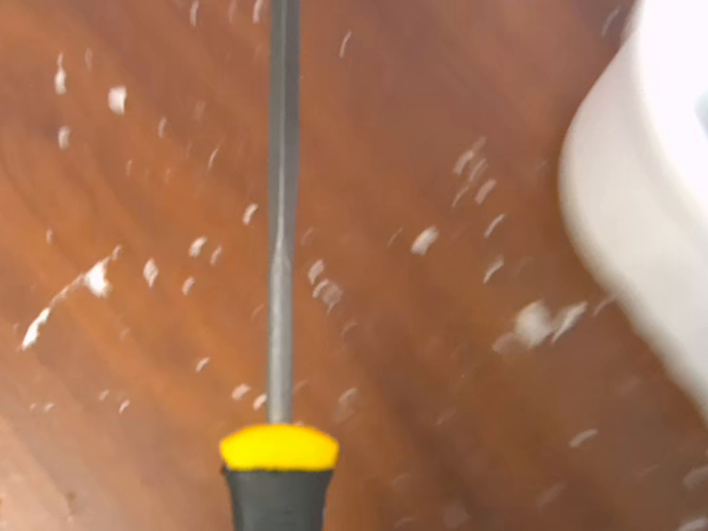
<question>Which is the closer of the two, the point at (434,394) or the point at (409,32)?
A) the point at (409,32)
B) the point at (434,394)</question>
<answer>B</answer>
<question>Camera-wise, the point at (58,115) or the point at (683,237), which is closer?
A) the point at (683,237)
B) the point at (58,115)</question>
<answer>A</answer>
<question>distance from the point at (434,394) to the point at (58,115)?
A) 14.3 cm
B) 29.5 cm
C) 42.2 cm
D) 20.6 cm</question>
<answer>A</answer>
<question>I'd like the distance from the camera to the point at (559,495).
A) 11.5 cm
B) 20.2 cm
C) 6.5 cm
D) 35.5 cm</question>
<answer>B</answer>
